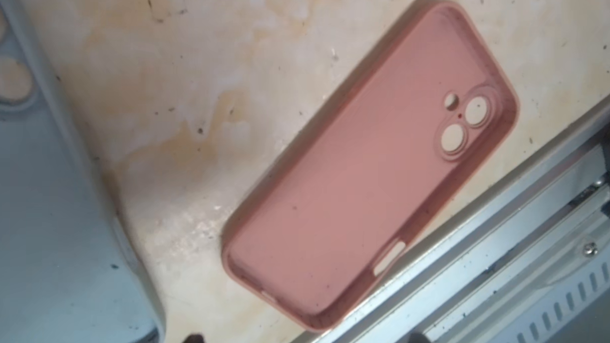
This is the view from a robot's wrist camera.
(1) What is the longest measurement of the pink phone case?
A: 15.3 centimeters B: 28.0 centimeters
Solution: A
(2) How far is the pink phone case from me, looking through this camera?
A: 4.4 centimeters B: 16.3 centimeters C: 31.2 centimeters D: 8.5 centimeters
Solution: B
